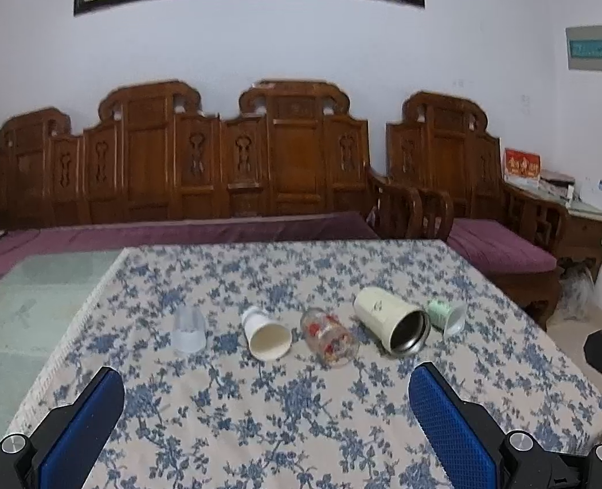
Tell me how far into the scene the surface at x=7, y=61 sits, measured from the camera. Use centimetres. Just the number. -> 128
Please determine how far apart the surface at x=42, y=373 and the surface at x=522, y=180 are. Use centimetres. Just the number. -> 226
how much behind the surface at x=42, y=373 is the surface at x=220, y=2
Use centimetres. Just the number. -> 95
Depth estimate for the surface at x=522, y=180, please. Use centimetres. Just the number. -> 176
Using depth, how far is the surface at x=58, y=4 from the surface at x=220, y=2 (centimetres)? Just the number. -> 92
Tell me which of the surface at x=82, y=323 and the surface at x=568, y=241 is more distant from the lens. -> surface at x=568, y=241
